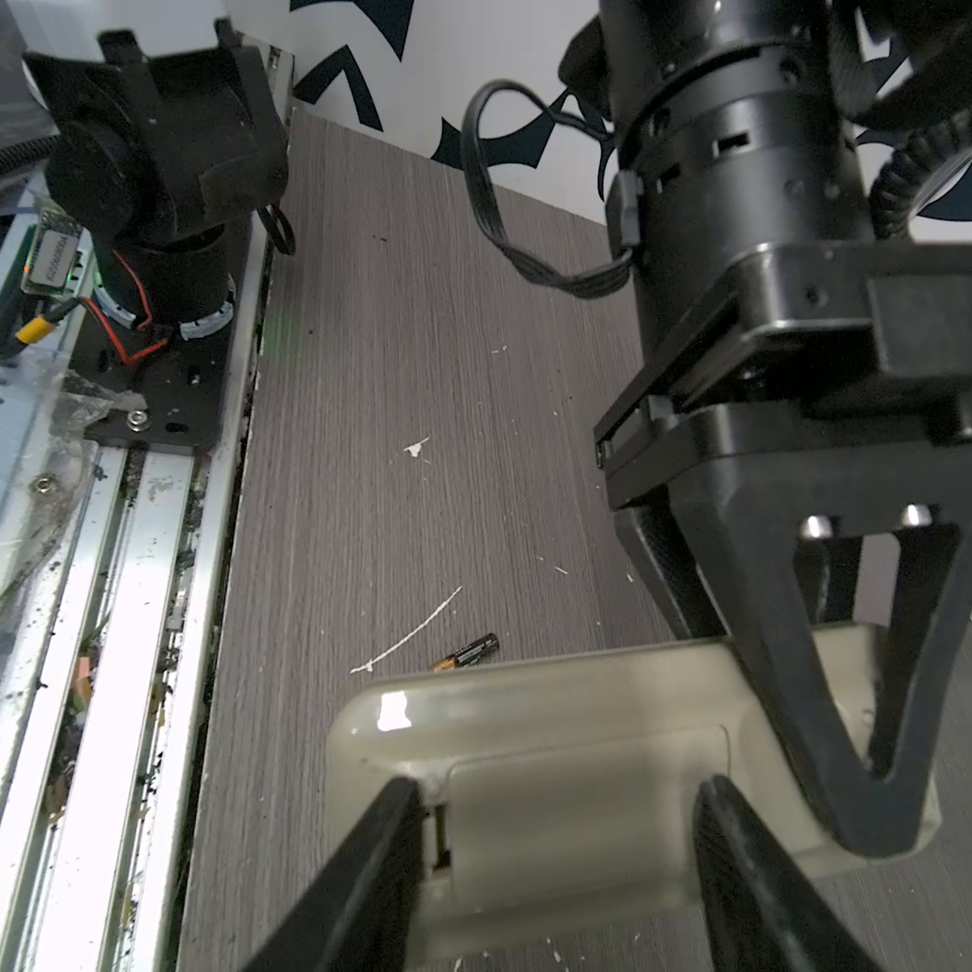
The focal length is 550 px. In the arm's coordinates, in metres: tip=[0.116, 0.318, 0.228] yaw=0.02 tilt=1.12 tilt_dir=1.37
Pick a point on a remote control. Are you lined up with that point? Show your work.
Remote control: at (577, 717)
Spot straight below the gripper: (546, 806)
Offset right in the picture ≈ 0.004 m
Offset up in the picture ≈ 0.014 m
Picture right, in the arm's axes = (cos(yaw), sin(yaw)) = (cos(0.02), sin(0.02)) = (1.000, 0.020)
Picture up, in the arm's axes = (-sin(yaw), cos(yaw)) = (-0.020, 1.000)
Move = offset right * picture right + offset up * picture up = 0.004 * (1.000, 0.020) + 0.014 * (-0.020, 1.000) = (0.004, 0.014) m
Goal = tip + move = (0.116, 0.318) + (0.004, 0.014) = (0.120, 0.332) m
Distance to move = sqrt(0.004^2 + 0.014^2) = 0.015 m
Lined up (within 0.02 m)? 0.015 < 0.02, so yes
